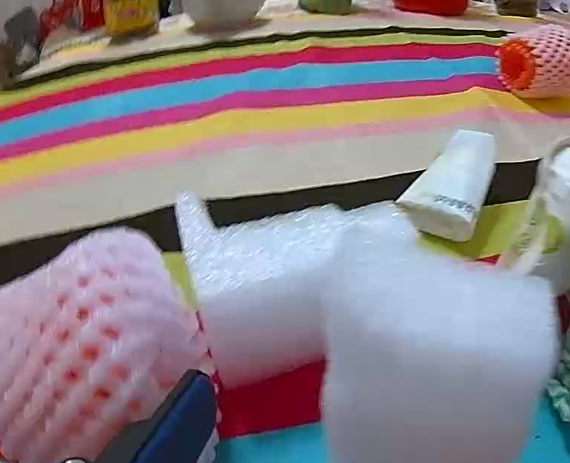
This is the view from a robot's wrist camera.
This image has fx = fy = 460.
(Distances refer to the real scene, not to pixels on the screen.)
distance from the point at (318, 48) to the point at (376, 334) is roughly 502 mm
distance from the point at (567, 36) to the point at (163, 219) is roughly 391 mm
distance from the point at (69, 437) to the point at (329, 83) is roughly 393 mm
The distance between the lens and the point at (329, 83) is 432 mm.
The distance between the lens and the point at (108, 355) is 109 mm.
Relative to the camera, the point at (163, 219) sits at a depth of 272 mm.
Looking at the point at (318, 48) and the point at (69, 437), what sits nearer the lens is the point at (69, 437).
